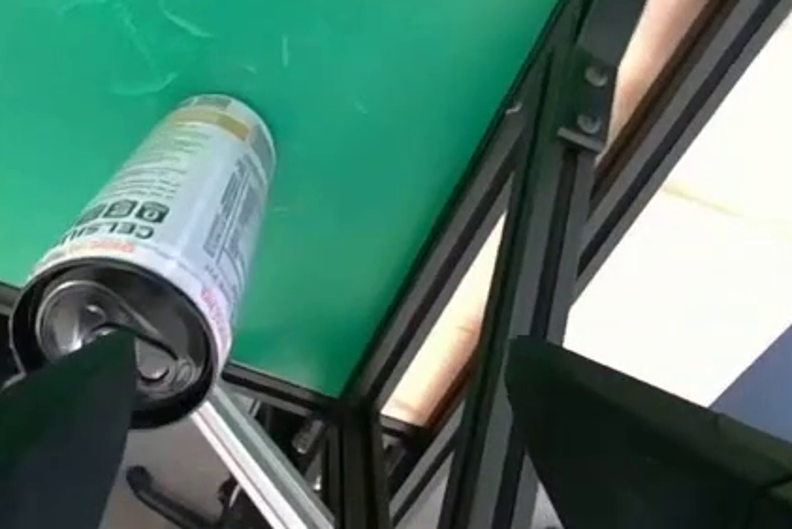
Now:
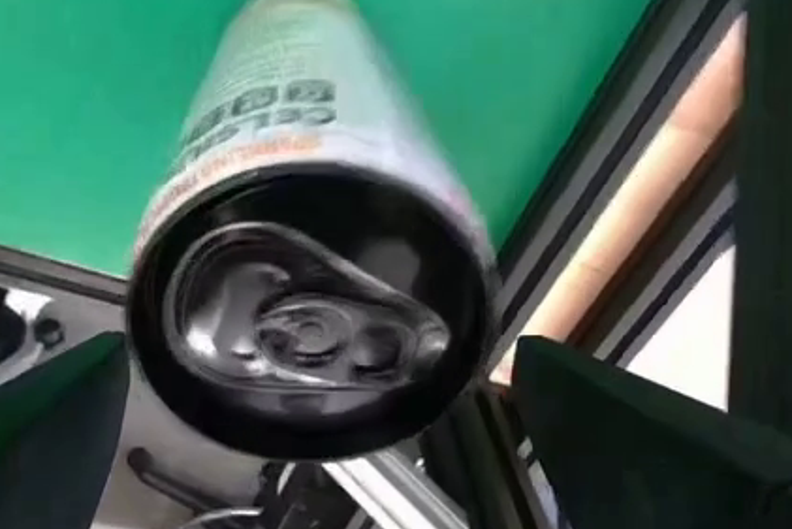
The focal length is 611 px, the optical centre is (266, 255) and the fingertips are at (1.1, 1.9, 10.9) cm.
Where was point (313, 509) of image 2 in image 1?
[246, 519]
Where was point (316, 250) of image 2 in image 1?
[129, 313]
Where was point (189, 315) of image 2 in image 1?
[57, 329]
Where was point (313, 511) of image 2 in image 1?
[246, 521]
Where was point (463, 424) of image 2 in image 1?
[347, 449]
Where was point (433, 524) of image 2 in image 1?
[308, 526]
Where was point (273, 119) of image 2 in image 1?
[118, 228]
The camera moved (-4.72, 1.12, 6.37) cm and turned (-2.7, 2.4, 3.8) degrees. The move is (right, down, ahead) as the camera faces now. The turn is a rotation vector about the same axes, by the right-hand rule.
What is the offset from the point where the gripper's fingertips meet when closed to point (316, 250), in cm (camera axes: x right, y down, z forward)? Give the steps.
Same point in image 1: (129, 313)
Lens distortion: small
Without the rotation = (129, 313) rotated by (2.7, -2.4, -3.8) degrees = (106, 294)
Parallax in x = 106 - 316 = -210 px
Pixels from centre = 106 - 266 = -160 px
Depth = (focal length · move right - pixels from centre · move ahead) / parallax = (611 · (-4.72) - (-160) · 6.37) / (-210) = (-2883.92 - (-1019.2)) / (-210) = -1864.72 / (-210) = 8.9 cm
Right of the camera = (x - centre x) · depth / focal length = (316 - 266) · 8.9 / 611 = 0.7 cm
Down from the camera = (y - centre y) · depth / focal length = (250 - 255) · 8.9 / 611 = -0.1 cm
From the fingertips = (right, down, depth) - fingertips = (0.7, -0.1, 8.9) - (1.1, 1.9, 10.9) = (-0.4, -2.0, -2.0) cm
If I closed now, would that point be between the fingertips? no
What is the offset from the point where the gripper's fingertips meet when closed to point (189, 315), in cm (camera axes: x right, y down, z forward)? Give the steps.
Same point in image 1: (57, 329)
Lens distortion: small
Without the rotation = (57, 329) rotated by (2.7, -2.4, -3.8) degrees = (34, 315)
Parallax in x = 34 - 189 = -155 px
Pixels from centre = 34 - 266 = -232 px
Depth = (focal length · move right - pixels from centre · move ahead) / parallax = (611 · (-4.72) - (-232) · 6.37) / (-155) = (-2883.92 - (-1477.84)) / (-155) = -1406.08 / (-155) = 9.1 cm
Right of the camera = (x - centre x) · depth / focal length = (189 - 266) · 9.1 / 611 = -1.1 cm
Down from the camera = (y - centre y) · depth / focal length = (315 - 255) · 9.1 / 611 = 0.9 cm
From the fingertips = (right, down, depth) - fingertips = (-1.1, 0.9, 9.1) - (1.1, 1.9, 10.9) = (-2.2, -1.0, -1.8) cm
If I closed now, would that point be between the fingertips? maybe
